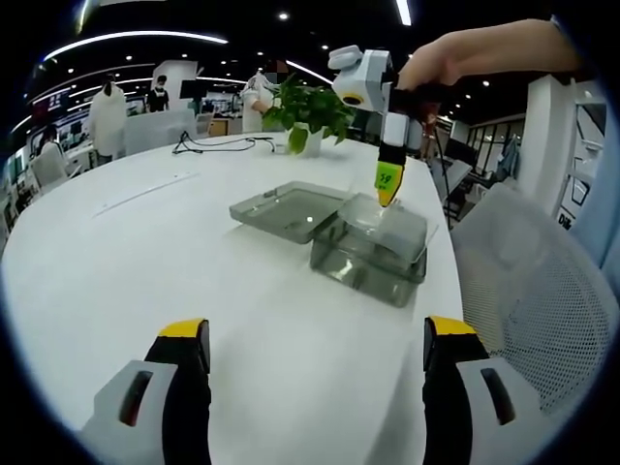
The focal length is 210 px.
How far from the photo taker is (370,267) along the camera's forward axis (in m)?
0.182

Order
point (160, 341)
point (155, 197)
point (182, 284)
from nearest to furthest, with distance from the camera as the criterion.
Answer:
point (160, 341) → point (182, 284) → point (155, 197)

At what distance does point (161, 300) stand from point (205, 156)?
1.990 ft

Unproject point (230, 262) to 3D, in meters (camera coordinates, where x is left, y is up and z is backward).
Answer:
(0.093, -0.033, -0.209)

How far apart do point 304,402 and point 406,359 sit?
0.092 m

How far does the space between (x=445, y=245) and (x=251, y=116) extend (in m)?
1.652

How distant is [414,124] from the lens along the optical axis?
0.170 m

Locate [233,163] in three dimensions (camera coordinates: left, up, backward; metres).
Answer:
(0.239, 0.202, -0.548)

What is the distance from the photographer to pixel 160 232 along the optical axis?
0.733 feet

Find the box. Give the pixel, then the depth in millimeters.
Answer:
(374,262), 177 millimeters

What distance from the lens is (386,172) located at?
0.192m

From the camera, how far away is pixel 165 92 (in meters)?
2.215

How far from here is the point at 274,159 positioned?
637 millimetres

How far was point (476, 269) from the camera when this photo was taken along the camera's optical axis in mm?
256

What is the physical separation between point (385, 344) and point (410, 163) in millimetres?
1345

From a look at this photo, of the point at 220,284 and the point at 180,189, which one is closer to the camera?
the point at 220,284

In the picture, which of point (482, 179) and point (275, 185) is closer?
point (275, 185)

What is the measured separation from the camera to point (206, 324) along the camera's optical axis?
97mm
